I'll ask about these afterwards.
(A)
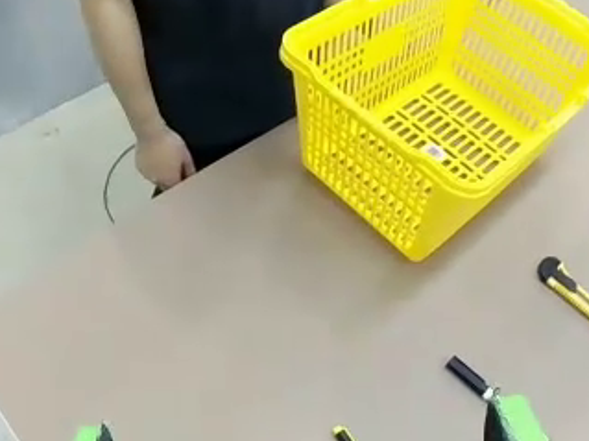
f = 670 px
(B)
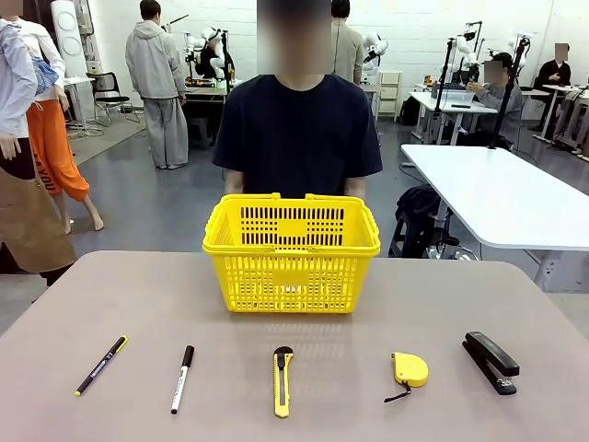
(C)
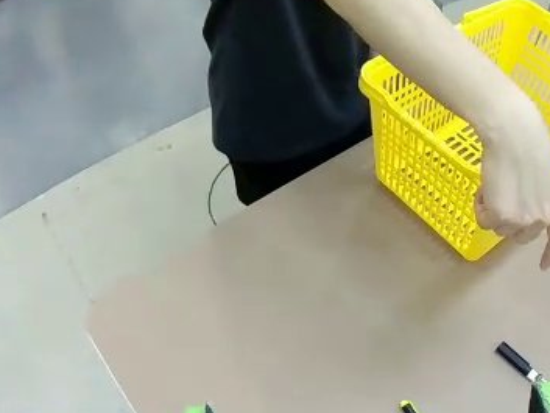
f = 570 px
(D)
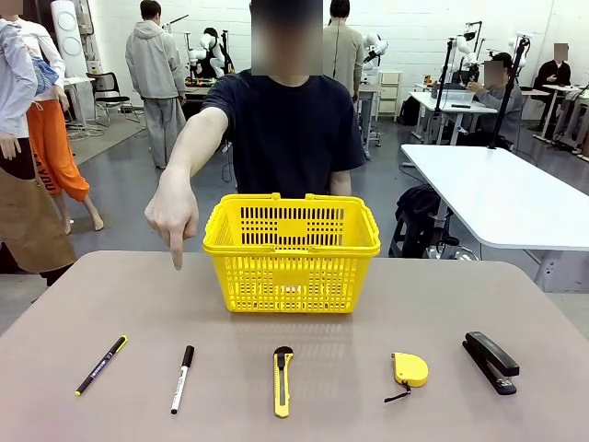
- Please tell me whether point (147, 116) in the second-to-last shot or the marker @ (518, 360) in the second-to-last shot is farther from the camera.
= point (147, 116) in the second-to-last shot
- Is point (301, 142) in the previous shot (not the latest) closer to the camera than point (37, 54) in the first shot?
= Yes
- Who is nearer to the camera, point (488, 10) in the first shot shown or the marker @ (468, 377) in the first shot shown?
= marker @ (468, 377) in the first shot shown
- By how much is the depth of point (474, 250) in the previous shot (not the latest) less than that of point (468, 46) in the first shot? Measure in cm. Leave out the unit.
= 19.2
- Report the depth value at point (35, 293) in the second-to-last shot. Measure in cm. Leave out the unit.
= 168.1
